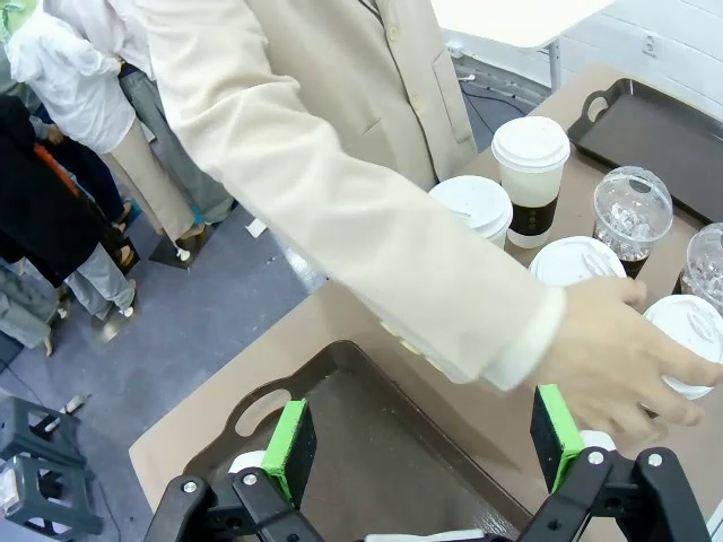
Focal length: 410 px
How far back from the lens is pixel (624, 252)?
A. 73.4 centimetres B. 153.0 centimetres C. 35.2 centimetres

C

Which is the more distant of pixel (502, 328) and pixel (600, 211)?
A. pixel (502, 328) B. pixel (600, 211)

B

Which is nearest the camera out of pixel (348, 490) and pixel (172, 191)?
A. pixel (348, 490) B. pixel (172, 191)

A

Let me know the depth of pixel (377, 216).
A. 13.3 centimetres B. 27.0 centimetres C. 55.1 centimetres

B

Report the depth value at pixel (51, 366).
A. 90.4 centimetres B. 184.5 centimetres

B

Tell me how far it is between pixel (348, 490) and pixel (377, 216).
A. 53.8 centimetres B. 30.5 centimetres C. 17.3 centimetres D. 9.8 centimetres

B

